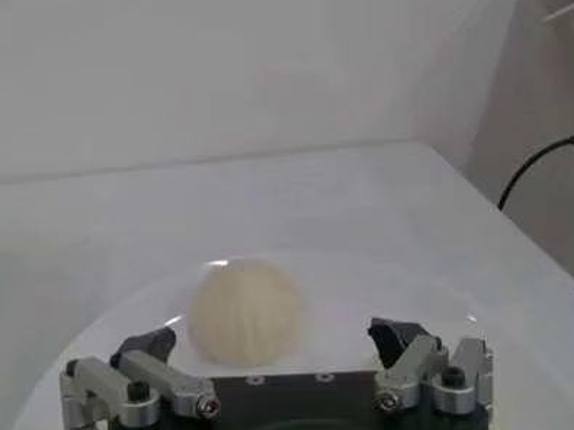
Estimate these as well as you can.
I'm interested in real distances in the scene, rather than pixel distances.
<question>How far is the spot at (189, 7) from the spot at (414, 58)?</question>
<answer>roughly 27.6 cm</answer>
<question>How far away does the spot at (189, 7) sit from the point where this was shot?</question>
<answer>roughly 51.2 cm</answer>
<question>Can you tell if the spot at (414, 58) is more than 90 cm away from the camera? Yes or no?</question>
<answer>no</answer>
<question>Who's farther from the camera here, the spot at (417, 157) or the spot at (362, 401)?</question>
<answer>the spot at (417, 157)</answer>
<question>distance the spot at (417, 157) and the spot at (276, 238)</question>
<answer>roughly 24.0 cm</answer>
